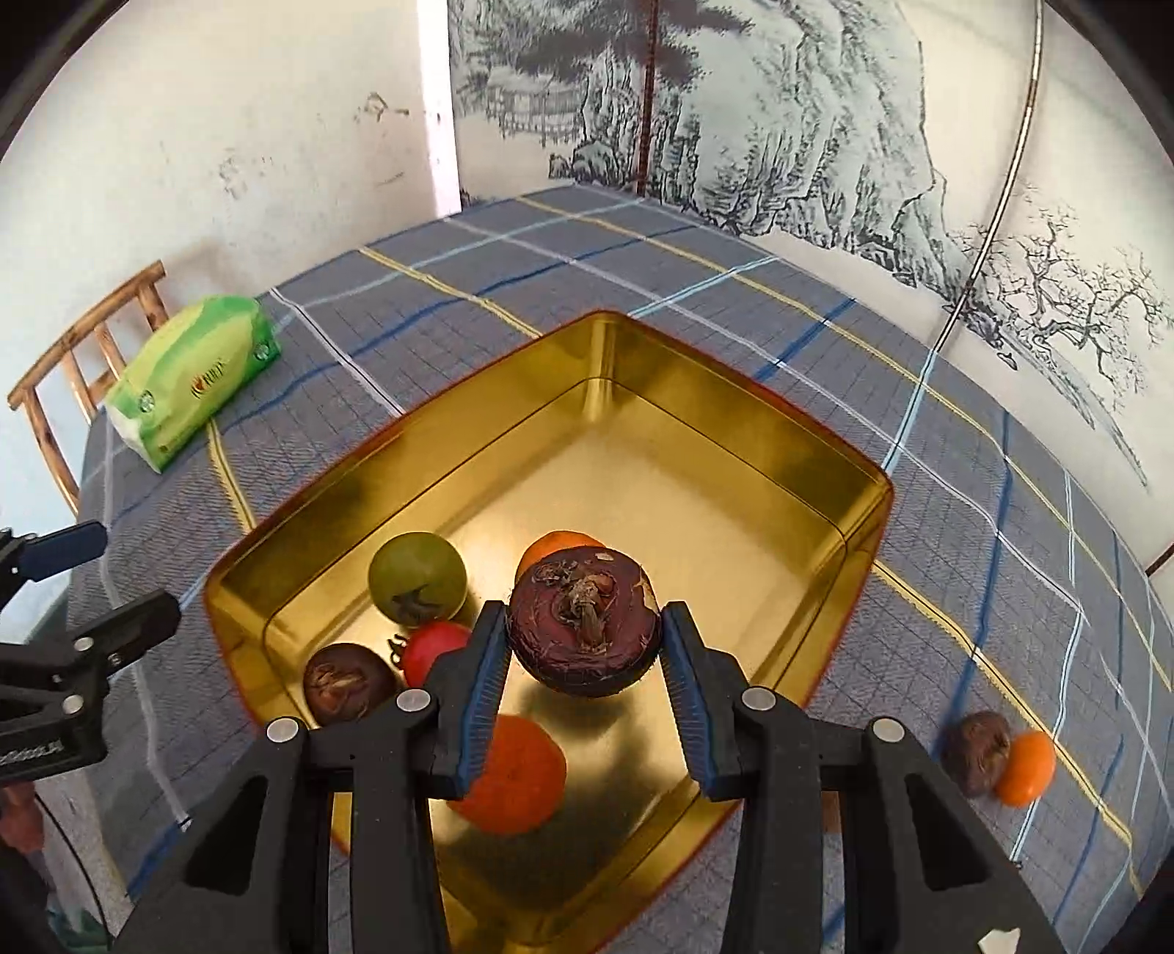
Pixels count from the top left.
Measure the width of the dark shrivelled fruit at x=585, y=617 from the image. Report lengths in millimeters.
36
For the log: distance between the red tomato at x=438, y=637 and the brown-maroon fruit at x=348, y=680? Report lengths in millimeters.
38
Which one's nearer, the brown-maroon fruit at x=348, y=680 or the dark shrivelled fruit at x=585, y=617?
dark shrivelled fruit
